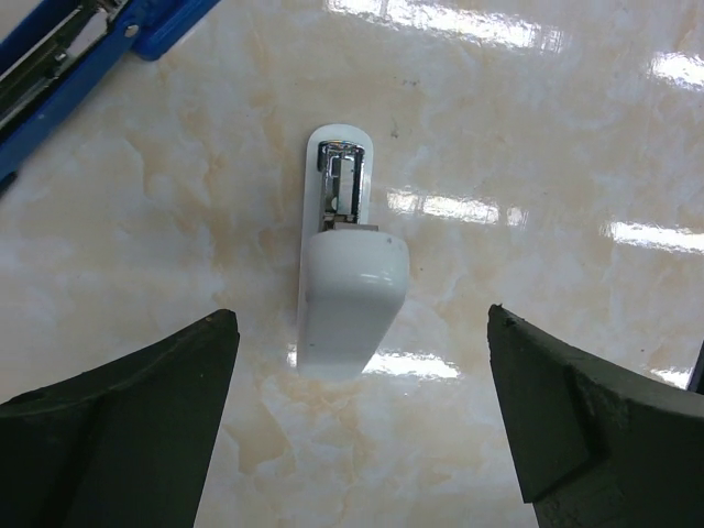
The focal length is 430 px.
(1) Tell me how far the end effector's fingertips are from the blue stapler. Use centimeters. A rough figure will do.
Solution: 15 cm.
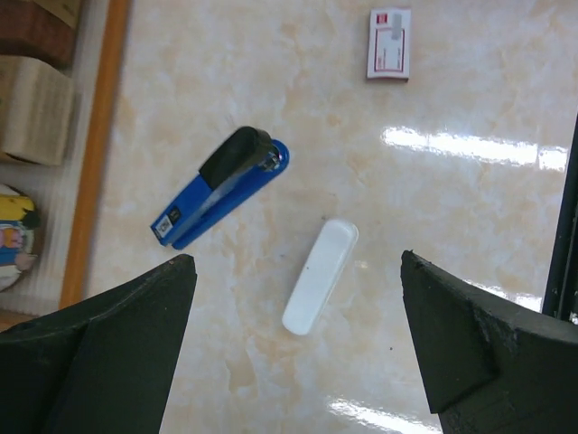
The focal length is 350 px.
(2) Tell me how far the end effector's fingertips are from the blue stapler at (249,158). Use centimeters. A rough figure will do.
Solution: 17 cm.
